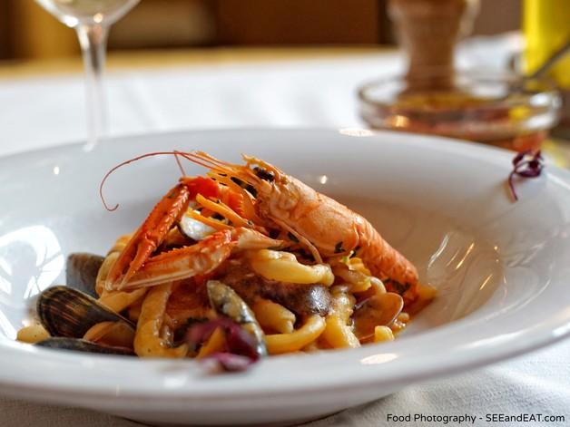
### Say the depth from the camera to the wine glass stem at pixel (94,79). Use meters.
The wine glass stem at pixel (94,79) sits 0.890m from the camera.

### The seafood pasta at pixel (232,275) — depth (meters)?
The seafood pasta at pixel (232,275) lies at roughly 0.580m from the camera.

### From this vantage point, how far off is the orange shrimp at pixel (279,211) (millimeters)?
From the lens, the orange shrimp at pixel (279,211) is about 609mm away.

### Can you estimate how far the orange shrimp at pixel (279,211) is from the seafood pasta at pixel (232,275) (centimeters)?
The seafood pasta at pixel (232,275) and the orange shrimp at pixel (279,211) are 4.5cm apart.

